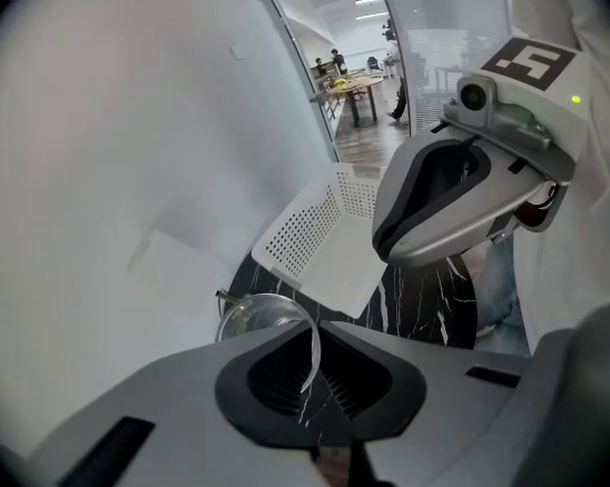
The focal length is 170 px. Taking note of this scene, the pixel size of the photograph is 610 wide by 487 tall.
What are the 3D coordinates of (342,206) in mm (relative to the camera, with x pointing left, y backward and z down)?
(-131, -572, -131)

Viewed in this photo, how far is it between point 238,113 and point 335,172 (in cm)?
59.3

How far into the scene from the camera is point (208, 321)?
545 mm

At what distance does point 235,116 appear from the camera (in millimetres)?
627

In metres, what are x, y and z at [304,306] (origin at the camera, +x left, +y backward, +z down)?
(0.002, -0.485, 0.188)

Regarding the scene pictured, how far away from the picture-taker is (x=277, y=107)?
895 mm

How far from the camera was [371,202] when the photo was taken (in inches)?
18.76

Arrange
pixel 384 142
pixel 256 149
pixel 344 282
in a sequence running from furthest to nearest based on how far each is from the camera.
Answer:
1. pixel 384 142
2. pixel 256 149
3. pixel 344 282

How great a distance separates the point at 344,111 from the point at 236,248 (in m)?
3.611

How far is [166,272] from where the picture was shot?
0.318m

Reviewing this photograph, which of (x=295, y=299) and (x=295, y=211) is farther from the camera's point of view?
(x=295, y=299)

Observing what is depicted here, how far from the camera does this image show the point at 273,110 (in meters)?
0.860

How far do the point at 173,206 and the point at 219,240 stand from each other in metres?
0.214

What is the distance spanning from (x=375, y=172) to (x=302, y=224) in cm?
24.2

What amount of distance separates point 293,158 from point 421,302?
43.41 inches

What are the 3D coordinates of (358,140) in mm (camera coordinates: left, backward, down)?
(-780, -2139, -1506)

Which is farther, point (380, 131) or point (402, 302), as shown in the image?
point (380, 131)

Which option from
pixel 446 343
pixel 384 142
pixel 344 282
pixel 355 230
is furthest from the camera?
pixel 384 142

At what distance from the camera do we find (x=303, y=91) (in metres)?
1.191

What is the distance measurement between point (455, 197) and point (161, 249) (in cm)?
46.9

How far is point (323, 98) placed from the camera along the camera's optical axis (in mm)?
849

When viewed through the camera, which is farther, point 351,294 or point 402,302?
point 351,294

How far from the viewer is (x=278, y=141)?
930 mm
